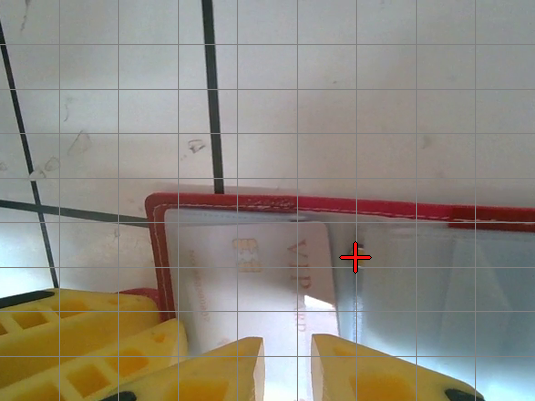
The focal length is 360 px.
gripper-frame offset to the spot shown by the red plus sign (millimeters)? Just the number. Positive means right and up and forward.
[+19, +18, +18]
